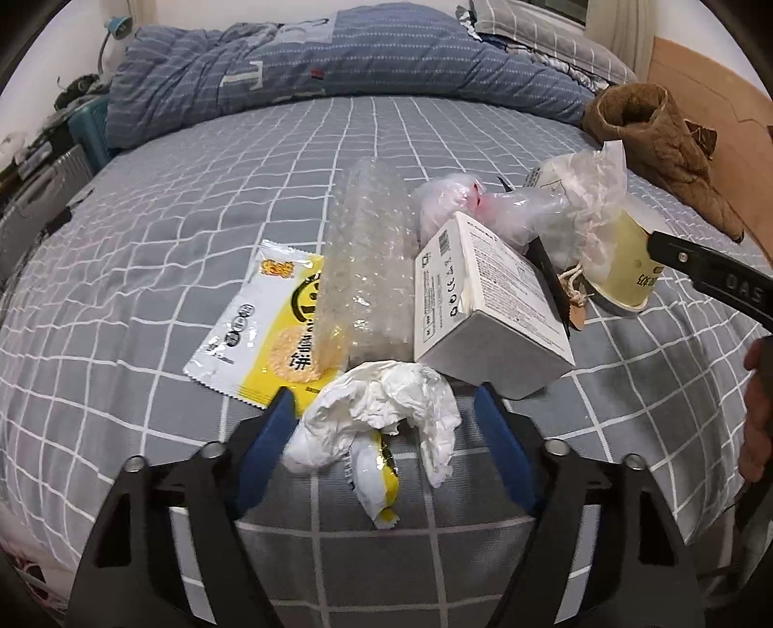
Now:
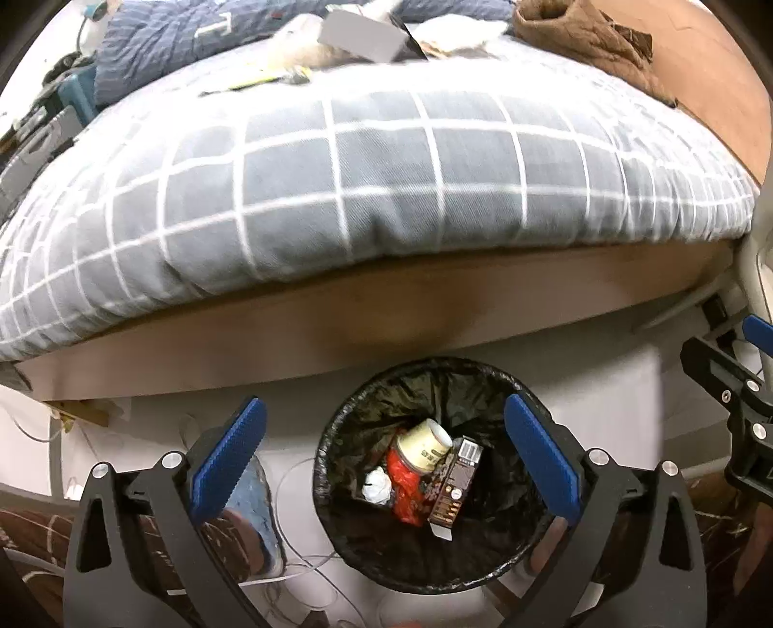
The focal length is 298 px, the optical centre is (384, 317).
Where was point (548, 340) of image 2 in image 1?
hidden
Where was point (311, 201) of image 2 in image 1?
out of view
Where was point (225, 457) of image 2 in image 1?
on the gripper
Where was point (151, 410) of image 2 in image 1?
hidden
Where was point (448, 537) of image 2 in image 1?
out of view
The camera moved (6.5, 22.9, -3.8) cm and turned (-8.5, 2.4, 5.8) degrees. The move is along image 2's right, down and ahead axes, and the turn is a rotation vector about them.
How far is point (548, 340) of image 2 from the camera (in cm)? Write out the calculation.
In image 1: hidden, so can't triangulate
Depth by eye ≈ 61.0 cm
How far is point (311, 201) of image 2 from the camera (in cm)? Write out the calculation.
In image 1: out of view, so can't triangulate
Depth by eye ≈ 12.7 cm
